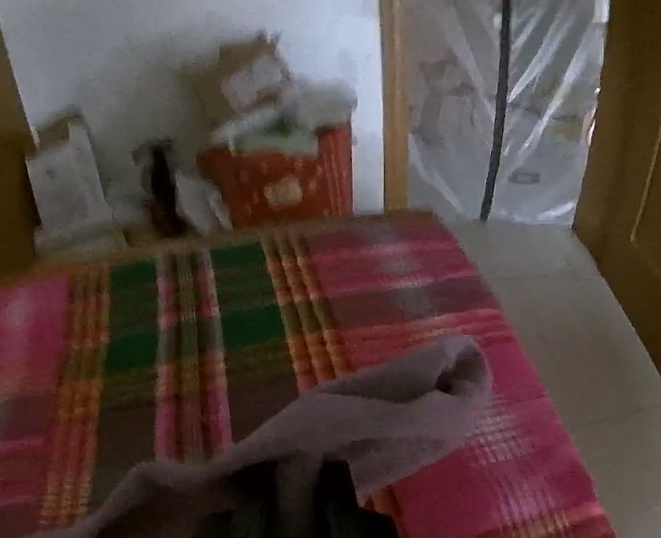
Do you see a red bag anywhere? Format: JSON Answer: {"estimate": true}
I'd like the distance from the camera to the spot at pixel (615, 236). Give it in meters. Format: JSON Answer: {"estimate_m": 1.326}
